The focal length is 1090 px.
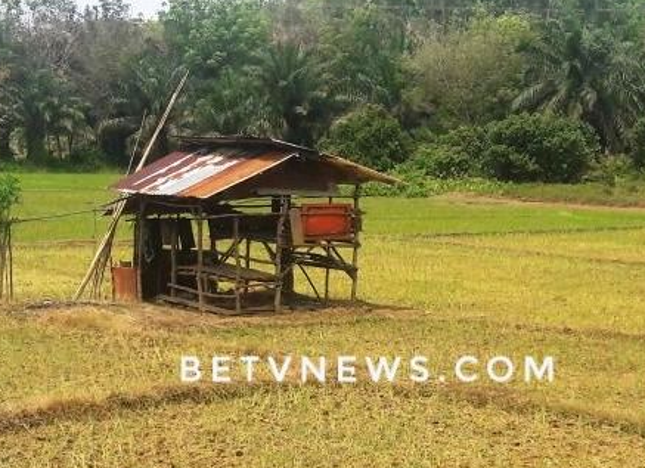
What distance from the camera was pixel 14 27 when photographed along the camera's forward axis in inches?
1933

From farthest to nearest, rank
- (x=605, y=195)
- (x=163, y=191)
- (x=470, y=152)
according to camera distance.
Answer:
(x=470, y=152) → (x=605, y=195) → (x=163, y=191)

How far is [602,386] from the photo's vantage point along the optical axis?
9877mm

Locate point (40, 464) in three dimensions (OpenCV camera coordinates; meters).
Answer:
(-1.89, 1.54, 7.34)

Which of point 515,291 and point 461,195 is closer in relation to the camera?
point 515,291

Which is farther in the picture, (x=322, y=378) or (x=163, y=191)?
(x=163, y=191)

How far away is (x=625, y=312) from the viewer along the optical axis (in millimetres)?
14230

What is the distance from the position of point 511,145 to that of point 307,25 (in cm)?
1962

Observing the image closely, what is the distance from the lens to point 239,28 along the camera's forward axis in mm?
49686

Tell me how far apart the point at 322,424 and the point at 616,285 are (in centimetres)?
961

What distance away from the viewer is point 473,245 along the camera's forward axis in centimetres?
2289

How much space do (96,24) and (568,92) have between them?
22.4 m

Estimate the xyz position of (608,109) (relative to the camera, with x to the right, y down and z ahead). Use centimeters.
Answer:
(1137, -492, 4292)

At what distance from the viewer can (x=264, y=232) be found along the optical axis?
14.7 meters

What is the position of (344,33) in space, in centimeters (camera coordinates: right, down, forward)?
(100, -906, 4909)

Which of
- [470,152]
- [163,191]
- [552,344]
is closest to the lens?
[552,344]

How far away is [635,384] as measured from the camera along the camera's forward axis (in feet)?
32.8

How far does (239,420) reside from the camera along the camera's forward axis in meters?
8.56

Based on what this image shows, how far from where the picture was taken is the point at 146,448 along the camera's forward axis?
7763 millimetres

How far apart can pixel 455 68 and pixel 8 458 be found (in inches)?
1628

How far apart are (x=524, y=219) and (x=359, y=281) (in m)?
13.0

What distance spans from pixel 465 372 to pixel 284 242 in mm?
4523

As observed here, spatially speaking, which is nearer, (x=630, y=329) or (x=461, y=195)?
(x=630, y=329)
